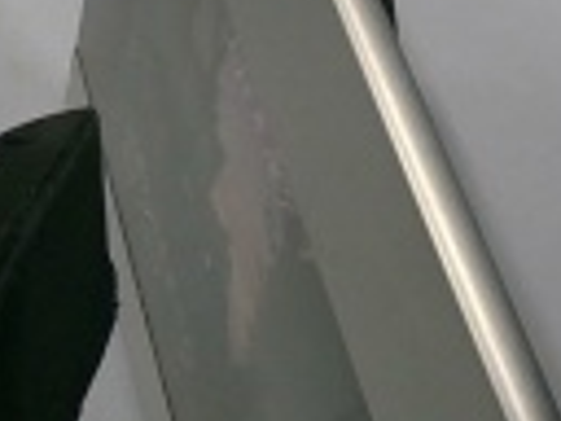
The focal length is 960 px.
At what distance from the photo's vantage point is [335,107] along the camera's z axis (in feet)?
0.361

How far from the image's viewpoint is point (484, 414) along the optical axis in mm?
92

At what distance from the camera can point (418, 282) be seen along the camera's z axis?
0.327ft

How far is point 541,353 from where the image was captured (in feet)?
0.825

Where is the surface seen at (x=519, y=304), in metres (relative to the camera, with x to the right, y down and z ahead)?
(0.064, 0.025, 0.255)

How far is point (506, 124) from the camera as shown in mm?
277

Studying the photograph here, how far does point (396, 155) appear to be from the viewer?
0.099m

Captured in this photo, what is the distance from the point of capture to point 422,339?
9.9 cm

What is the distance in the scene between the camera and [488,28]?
0.289m

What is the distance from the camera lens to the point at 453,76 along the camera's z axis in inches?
11.10
